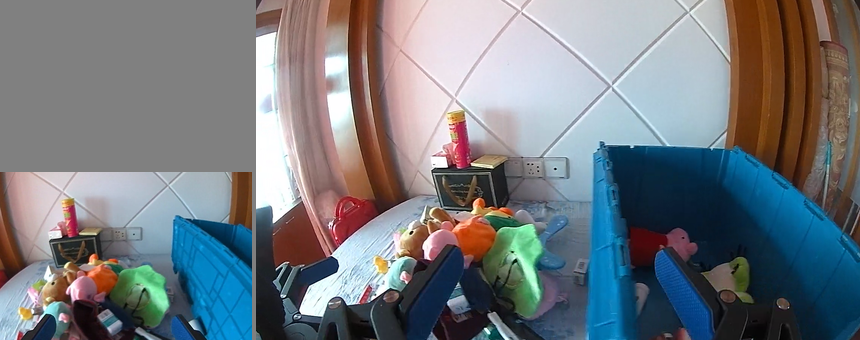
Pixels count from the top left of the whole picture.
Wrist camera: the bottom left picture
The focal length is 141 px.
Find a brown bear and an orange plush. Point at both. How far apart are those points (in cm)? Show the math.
Brown bear: pixel (55, 287), depth ≈ 43.7 cm
Orange plush: pixel (102, 278), depth ≈ 46.9 cm
Offset in the image plane ≈ 16.1 cm
Depth offset = 46.9 - 43.7 = 3.2 cm
Total distance = √(offset in the image plane² + depth offset²) = √(16.1² + 3.2²) = 16.4 cm
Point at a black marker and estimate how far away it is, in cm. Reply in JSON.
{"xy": [153, 338], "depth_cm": 32.4}
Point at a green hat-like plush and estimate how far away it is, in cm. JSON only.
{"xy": [139, 294], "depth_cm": 43.1}
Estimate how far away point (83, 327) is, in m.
0.320
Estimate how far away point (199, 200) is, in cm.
64.4
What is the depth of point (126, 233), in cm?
79.9
